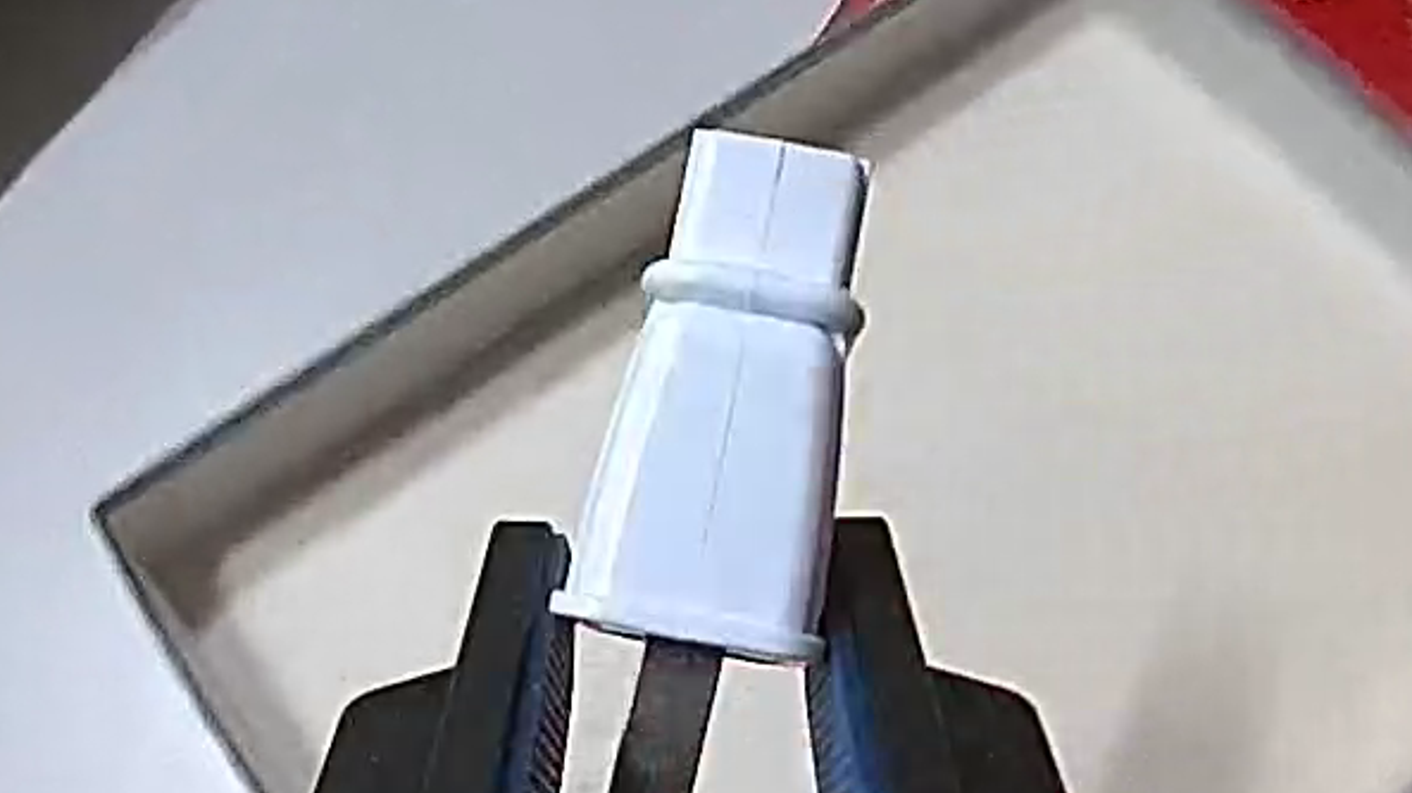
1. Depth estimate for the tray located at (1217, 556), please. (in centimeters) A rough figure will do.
30 centimeters
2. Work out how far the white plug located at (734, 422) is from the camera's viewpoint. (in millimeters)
103 millimeters
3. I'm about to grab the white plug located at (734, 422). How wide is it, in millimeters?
16 millimeters
